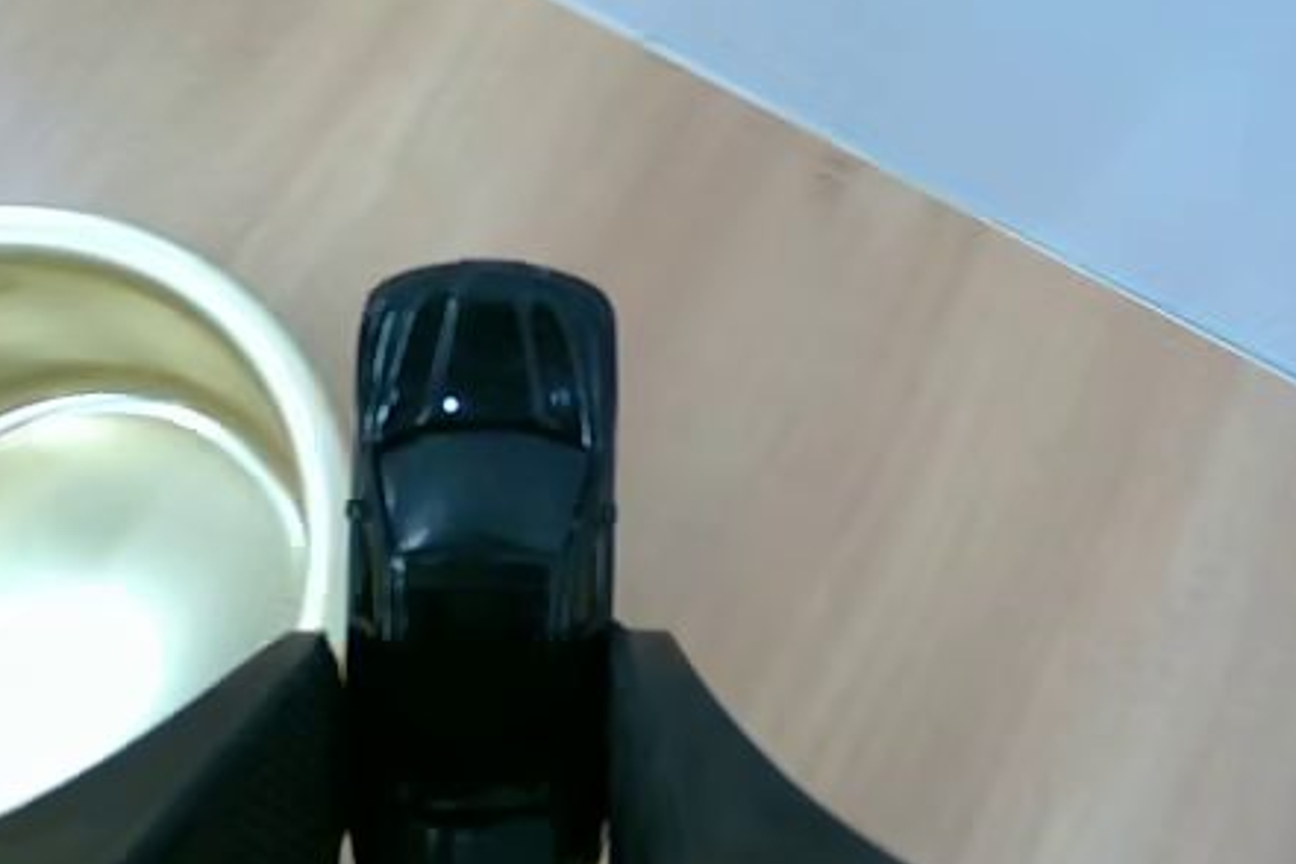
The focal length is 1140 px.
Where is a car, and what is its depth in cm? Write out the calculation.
Position in the image: (483, 512)
Endpoints: (351, 594), (613, 598)
Span in pixels = √((613 - 351)² + (598 - 594)²) = 262 px
Physical span ≈ 2.6 cm
Distance = focal length · physical span / span in pixels = 1140 · 2.6 / 262 = 11.3 cm
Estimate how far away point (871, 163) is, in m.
0.345
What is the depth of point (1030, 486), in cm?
31.1
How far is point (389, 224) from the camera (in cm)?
33.5
